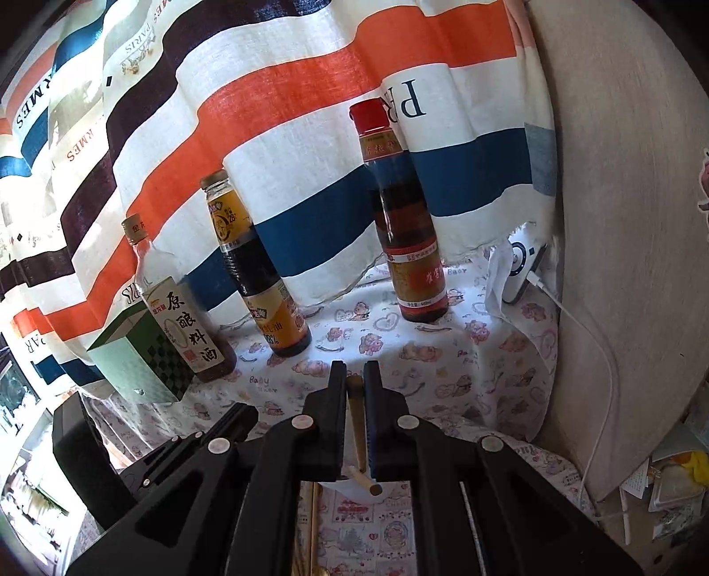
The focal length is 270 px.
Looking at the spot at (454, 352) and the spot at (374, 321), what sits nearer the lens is the spot at (454, 352).
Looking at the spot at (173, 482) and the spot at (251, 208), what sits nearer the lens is the spot at (173, 482).
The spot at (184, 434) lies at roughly 40.4cm from the camera.
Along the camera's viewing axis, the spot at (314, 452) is 6.9cm out.
